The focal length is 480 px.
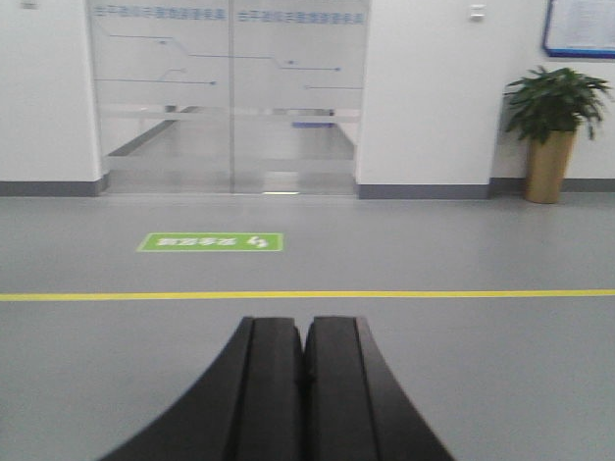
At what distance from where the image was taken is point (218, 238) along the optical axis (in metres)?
2.67

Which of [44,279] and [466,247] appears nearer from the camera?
[44,279]

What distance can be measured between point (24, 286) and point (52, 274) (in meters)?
0.14

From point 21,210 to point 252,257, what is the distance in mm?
1700

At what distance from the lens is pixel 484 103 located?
3334 mm

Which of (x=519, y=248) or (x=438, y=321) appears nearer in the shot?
(x=438, y=321)

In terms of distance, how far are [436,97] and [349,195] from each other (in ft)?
2.98

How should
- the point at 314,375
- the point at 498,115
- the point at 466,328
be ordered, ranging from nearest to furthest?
the point at 314,375, the point at 466,328, the point at 498,115

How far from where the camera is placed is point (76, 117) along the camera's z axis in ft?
10.38

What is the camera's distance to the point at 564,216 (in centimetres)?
324.5

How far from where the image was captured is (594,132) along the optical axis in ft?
11.88

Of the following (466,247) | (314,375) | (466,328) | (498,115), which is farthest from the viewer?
(498,115)

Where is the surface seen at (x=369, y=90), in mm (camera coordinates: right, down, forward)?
(423, -954, 3249)

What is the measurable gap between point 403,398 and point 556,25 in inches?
157.97

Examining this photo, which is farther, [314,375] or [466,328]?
[466,328]

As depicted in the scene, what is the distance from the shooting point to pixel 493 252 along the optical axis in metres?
2.62

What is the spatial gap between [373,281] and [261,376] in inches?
85.20

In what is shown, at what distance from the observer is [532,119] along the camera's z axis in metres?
3.31

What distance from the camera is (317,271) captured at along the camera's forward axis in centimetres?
232.2

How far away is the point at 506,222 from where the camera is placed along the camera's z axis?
308.4 cm

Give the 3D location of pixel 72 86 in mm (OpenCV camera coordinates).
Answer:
(-1550, -947, 3099)

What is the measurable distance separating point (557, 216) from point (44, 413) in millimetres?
3109

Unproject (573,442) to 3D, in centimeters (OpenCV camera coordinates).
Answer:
(73.0, 58.3, 135.9)
